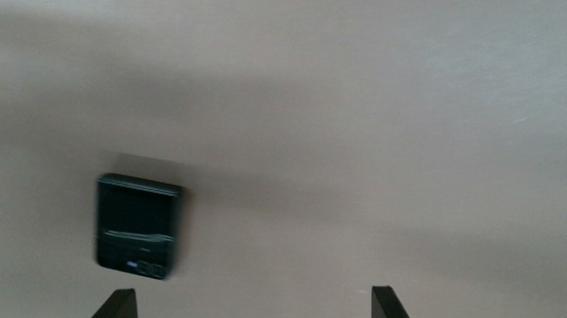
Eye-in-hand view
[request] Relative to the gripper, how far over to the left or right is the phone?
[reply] left by 4.3in
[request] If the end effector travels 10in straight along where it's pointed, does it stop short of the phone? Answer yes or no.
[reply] no
